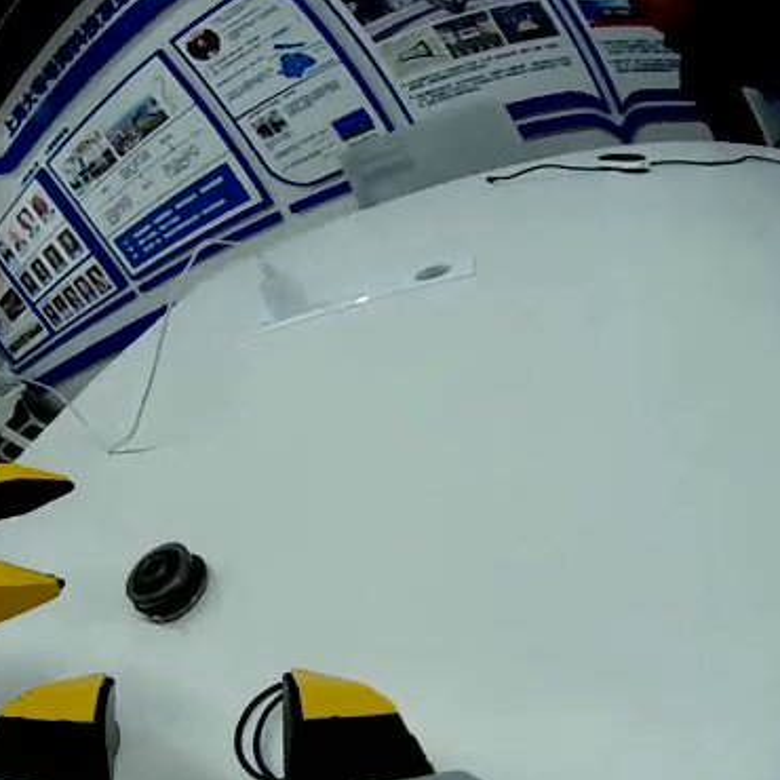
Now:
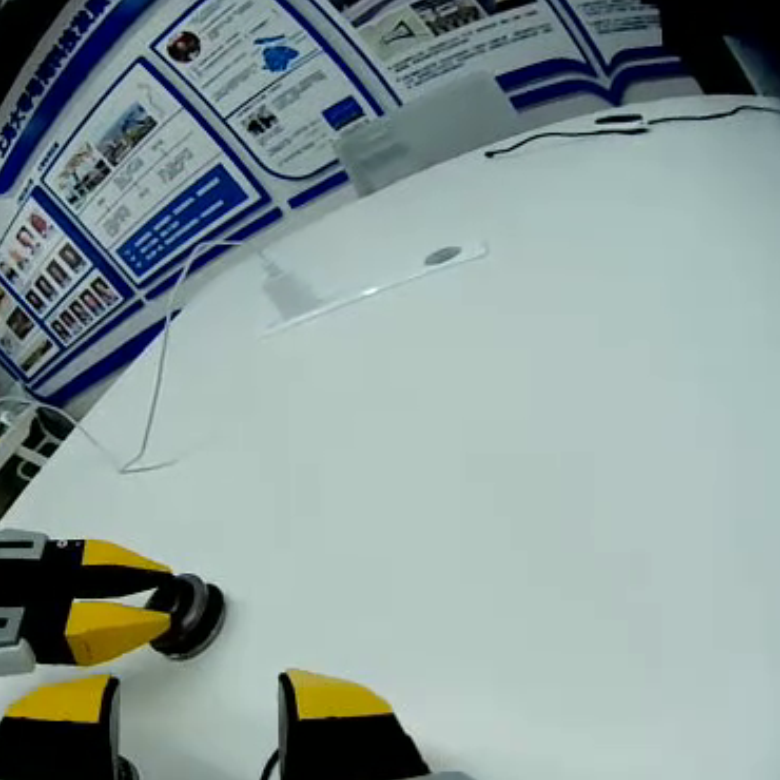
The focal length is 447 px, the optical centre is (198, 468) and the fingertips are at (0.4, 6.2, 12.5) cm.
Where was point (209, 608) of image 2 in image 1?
[192, 576]
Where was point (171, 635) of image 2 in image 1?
[153, 598]
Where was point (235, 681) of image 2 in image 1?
[214, 644]
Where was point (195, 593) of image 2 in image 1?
[180, 561]
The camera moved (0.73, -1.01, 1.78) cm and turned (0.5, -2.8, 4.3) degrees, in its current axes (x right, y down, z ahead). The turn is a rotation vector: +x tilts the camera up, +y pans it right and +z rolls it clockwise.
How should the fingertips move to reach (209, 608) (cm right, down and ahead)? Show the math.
Same point in image 1: (192, 576)
Lens distortion: too large to triangulate
Depth by eye: about 20.2 cm
Right of the camera: about 0.5 cm
Down from the camera: about 6.6 cm
From the fingertips = (right, down, depth) - fingertips = (0.5, 6.6, 20.2) - (0.4, 6.2, 12.5) = (0.1, 0.4, 7.7) cm
Between the fingers? no
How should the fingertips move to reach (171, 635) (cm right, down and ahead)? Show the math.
Same point in image 1: (153, 598)
Lens distortion: too large to triangulate
Depth by eye: about 19.7 cm
Right of the camera: about -1.2 cm
Down from the camera: about 7.7 cm
From the fingertips = (right, down, depth) - fingertips = (-1.2, 7.7, 19.7) - (0.4, 6.2, 12.5) = (-1.6, 1.5, 7.2) cm
Between the fingers? no
